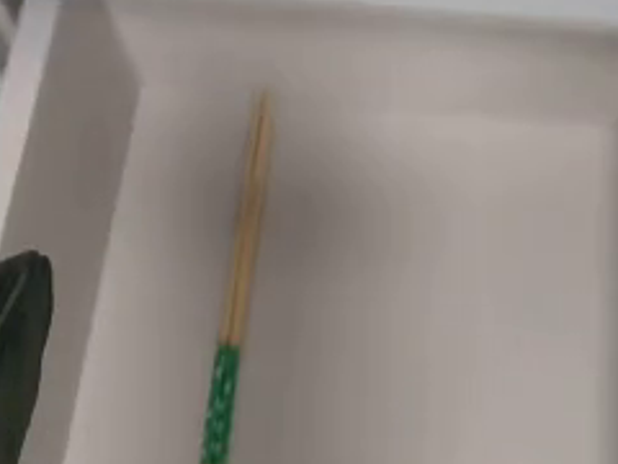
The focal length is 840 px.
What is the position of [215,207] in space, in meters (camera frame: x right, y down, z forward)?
(-0.058, -0.014, 0.526)

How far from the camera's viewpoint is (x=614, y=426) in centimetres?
48.2

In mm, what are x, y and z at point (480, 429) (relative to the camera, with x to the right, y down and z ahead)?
(100, 116, 486)

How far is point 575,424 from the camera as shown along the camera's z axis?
0.483 meters

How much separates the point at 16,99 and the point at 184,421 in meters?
0.209

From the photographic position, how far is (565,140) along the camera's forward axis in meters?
0.519

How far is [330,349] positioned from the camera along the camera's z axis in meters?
0.507

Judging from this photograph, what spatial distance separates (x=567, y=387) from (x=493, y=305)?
0.065 m

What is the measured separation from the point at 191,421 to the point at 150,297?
7.8 cm

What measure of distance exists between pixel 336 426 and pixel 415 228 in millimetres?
130

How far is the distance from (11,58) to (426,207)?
251 mm

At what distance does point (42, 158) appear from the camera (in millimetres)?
406

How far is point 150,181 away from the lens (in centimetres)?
52.1

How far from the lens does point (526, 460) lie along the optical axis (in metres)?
0.478

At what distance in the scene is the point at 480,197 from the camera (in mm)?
518

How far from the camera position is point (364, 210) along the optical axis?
0.524 meters

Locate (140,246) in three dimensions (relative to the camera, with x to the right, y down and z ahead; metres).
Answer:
(-0.102, 0.010, 0.514)

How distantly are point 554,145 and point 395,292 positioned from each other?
13.1 cm
